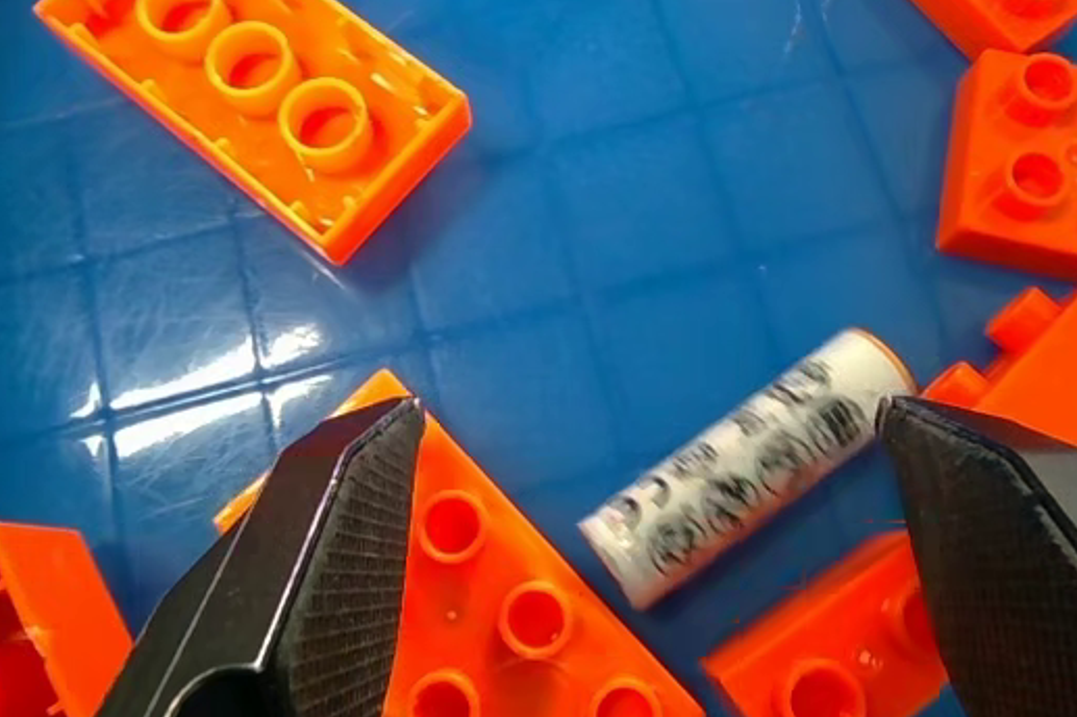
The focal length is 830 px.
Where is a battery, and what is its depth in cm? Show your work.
Location: (746, 465)
Edge pixels: (608, 569), (899, 356)
Apparent size = √((899 − 608)² + (569 − 356)²) = 361 px
Actual size ≈ 5.1 cm
Distance = focal length × actual size / apparent size = 830 × 5.1 / 361 = 11.7 cm
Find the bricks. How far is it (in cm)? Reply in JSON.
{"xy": [501, 649], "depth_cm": 10.6}
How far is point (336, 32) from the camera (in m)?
0.130
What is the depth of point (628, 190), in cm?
13.7
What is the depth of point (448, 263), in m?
0.132
